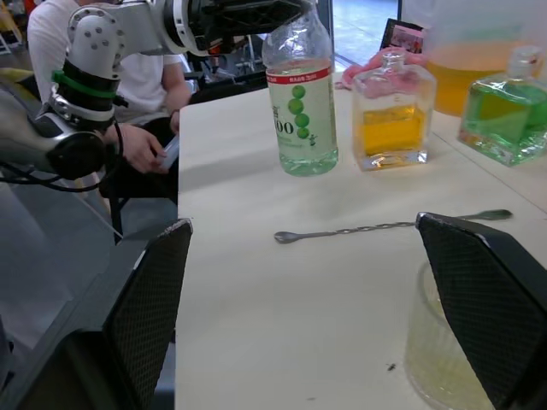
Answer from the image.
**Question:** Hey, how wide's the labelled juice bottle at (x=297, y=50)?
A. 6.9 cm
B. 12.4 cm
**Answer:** A

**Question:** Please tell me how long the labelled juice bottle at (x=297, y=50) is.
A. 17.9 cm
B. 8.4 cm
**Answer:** A

